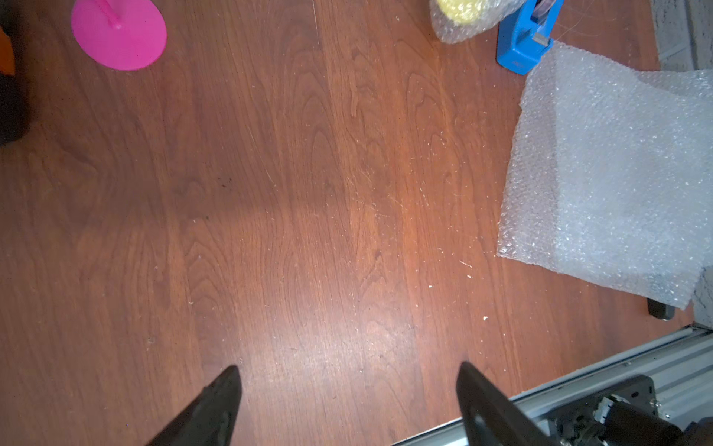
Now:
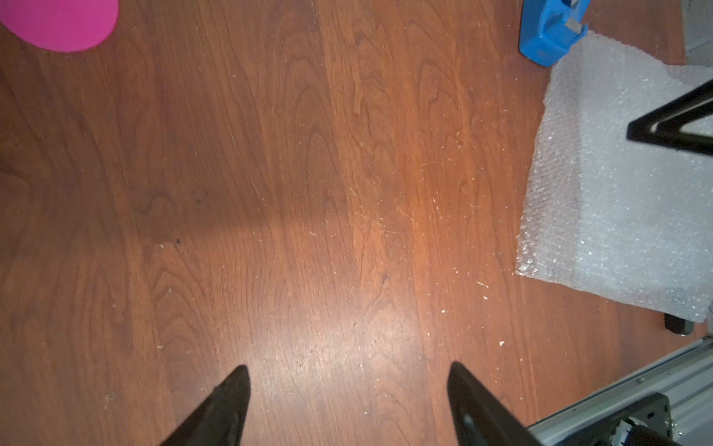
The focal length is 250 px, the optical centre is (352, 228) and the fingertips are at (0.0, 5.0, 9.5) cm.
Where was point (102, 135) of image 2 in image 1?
[152, 133]
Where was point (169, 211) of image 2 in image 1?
[200, 193]
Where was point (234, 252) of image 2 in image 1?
[251, 227]
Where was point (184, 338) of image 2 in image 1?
[210, 296]
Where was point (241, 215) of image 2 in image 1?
[257, 197]
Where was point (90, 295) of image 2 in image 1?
[138, 258]
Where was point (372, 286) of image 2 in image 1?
[366, 261]
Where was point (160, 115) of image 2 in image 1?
[195, 117]
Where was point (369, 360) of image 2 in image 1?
[363, 325]
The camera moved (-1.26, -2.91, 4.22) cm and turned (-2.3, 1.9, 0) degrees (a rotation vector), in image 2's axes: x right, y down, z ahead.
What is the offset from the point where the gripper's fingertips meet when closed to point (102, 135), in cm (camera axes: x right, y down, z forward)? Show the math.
In image 1: (152, 133)
Lens distortion: small
With the camera's turn undone = (152, 133) rotated by (2.3, -1.9, 0) degrees = (135, 118)
Shift in x = 135 - 102 = 33 px
Pixels from centre = 135 - 352 = -217 px
Depth = (focal length · move right - pixels from centre · move ahead) / shift = (250 · (-1.26) - (-217) · 4.22) / 33 = (-315 - (-915.74)) / 33 = 600.74 / 33 = 18.2 cm
Right of the camera ≈ -18.3 cm
Down from the camera ≈ -6.4 cm
From the fingertips = (right, down, depth) - fingertips = (-18.3, -6.4, 18.2) - (0.0, 5.0, 9.5) = (-18.3, -11.4, 8.7) cm
If I closed now, would that point be between the fingertips? no
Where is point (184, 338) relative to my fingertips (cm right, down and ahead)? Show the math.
In image 1: (210, 296)
Lens distortion: small
With the camera's turn undone = (210, 296) rotated by (2.3, -1.9, 0) degrees = (200, 287)
Shift in y = 287 - 338 = -51 px
Pixels from centre = 287 - 228 = 59 px
Depth = (focal length · move down - pixels from centre · move ahead) / shift = (250 · (-2.91) - 59 · 4.22) / (-51) = (-727.5 - 248.98) / (-51) = -976.48 / (-51) = 19.1 cm
Right of the camera ≈ -12.8 cm
Down from the camera ≈ 7.9 cm
From the fingertips = (right, down, depth) - fingertips = (-12.8, 7.9, 19.1) - (0.0, 5.0, 9.5) = (-12.8, 2.9, 9.6) cm
If I closed now, would that point be between the fingertips? no
